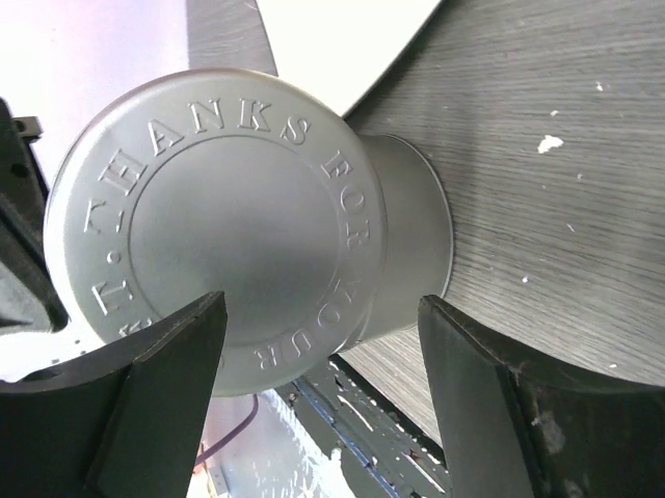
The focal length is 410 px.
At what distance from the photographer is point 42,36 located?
21.76 inches

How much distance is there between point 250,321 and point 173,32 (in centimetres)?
62.6

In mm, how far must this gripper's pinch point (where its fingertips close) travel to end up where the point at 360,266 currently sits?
32

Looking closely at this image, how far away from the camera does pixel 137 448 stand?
0.083 m

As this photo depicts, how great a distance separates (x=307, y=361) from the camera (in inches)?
6.89

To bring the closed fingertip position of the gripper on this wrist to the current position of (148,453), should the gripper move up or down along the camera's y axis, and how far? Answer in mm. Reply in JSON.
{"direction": "down", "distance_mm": 25}

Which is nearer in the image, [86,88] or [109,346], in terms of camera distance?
[109,346]

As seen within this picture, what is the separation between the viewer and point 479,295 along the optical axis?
21.8 cm

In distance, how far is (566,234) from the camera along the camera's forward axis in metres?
0.174

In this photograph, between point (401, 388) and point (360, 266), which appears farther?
point (401, 388)

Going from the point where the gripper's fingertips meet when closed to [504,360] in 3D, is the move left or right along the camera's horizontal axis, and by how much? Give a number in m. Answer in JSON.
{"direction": "right", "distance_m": 0.039}

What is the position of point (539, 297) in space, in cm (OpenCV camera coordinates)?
(9.9, 2.0, 18.8)

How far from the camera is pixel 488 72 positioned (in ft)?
0.640

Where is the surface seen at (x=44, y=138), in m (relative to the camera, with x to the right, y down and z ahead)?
(-0.412, -0.168, 0.589)

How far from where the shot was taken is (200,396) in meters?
0.122

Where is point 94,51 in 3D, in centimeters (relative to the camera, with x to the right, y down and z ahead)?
(-33.8, -29.4, 58.5)

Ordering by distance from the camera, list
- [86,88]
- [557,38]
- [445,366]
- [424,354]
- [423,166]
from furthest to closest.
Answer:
[86,88]
[423,166]
[557,38]
[424,354]
[445,366]

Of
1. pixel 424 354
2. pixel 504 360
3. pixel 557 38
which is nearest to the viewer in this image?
pixel 504 360

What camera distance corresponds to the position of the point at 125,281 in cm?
14.6

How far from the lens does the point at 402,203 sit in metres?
0.210

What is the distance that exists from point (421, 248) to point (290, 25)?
22.0 cm

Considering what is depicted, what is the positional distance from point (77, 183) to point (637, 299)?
208 millimetres

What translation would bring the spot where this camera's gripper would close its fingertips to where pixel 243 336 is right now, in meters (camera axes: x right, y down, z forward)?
(-0.032, 0.016, 0.018)

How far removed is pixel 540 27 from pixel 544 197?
7.2 centimetres

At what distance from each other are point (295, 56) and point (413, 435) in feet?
0.967

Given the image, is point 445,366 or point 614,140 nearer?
point 445,366

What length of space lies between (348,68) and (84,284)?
20.5 centimetres
